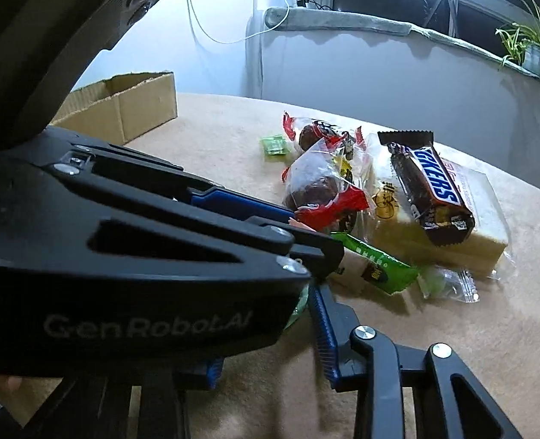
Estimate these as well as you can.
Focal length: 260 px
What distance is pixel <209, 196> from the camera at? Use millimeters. Approximately 107 mm.
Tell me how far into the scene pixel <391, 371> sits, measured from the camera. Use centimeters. Approximately 6 cm.
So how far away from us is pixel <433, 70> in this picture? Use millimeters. Approximately 520 mm.
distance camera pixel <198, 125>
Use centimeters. Approximately 30 cm.
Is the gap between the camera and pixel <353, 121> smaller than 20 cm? No.
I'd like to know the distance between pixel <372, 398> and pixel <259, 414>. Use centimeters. Approximately 5 cm.
